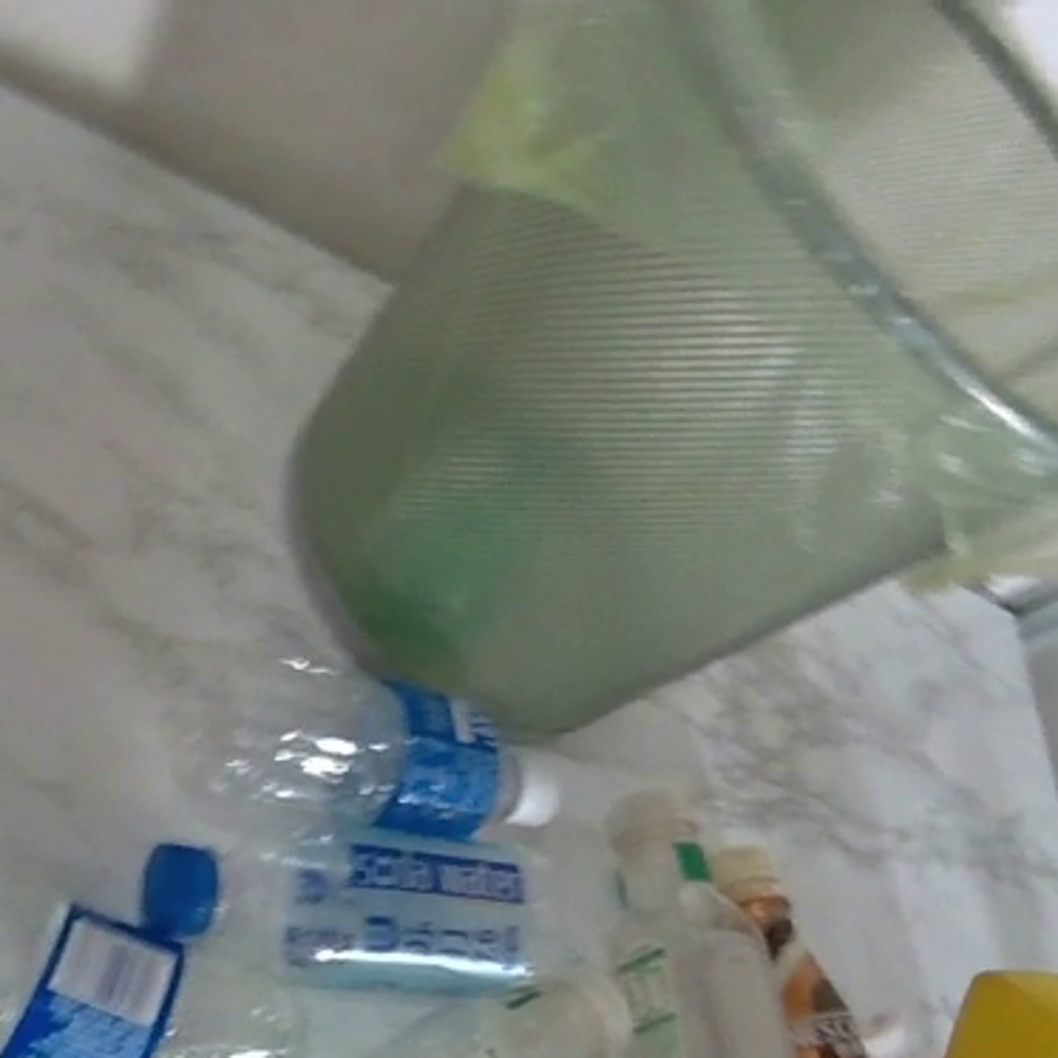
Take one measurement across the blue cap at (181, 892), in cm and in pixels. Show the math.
Actual size ≈ 2.8 cm
Edge pixels: (140, 892), (219, 892)
Size in pixels = 219 - 140 = 79 px
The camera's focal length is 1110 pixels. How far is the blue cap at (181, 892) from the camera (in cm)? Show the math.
Depth = focal length * actual size / size in pixels = 1110 * 2.8 / 79 = 39.3 cm
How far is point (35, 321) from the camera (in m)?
0.489
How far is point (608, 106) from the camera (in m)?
0.306
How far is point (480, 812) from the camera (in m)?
0.441
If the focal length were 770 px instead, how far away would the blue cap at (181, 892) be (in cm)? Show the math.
Depth = focal length * actual size / size in pixels = 770 * 2.8 / 79 = 27.3 cm
